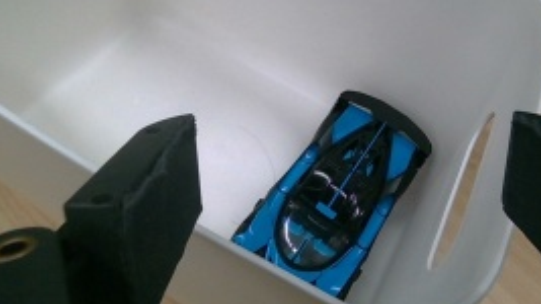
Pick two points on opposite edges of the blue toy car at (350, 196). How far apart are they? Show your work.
Actual size ≈ 6.1 cm
Edge pixels: (294, 164), (385, 217)
Size in pixels = √((385 - 294)² + (217 - 164)²) = 105 px
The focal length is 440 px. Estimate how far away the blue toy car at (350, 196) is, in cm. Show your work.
Distance = focal length · actual size / size in pixels = 440 · 6.1 / 105 = 25.6 cm
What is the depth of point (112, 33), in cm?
31.1
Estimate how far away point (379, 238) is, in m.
0.265
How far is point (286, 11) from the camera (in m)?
0.289
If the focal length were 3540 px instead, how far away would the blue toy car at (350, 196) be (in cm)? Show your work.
Distance = focal length · actual size / size in pixels = 3540 · 6.1 / 105 = 205.7 cm
